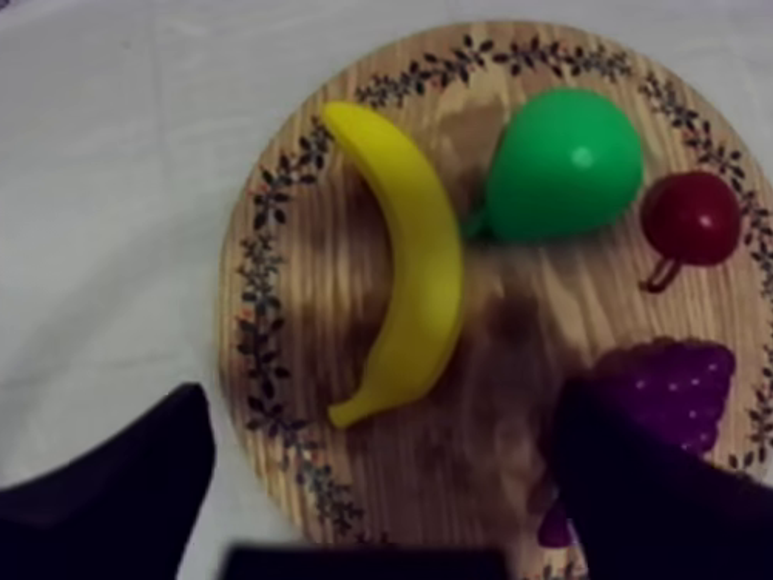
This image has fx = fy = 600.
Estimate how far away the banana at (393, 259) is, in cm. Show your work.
Real size ≈ 12.6 cm
Edge pixels: (391, 122), (397, 406)
Apparent size = √((397 − 391)² + (406 − 122)²) = 284 px
Distance = focal length × real size / apparent size = 600 × 12.6 / 284 = 26.6 cm
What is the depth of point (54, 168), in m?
0.281
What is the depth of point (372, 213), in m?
0.282
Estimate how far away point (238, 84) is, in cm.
28.7
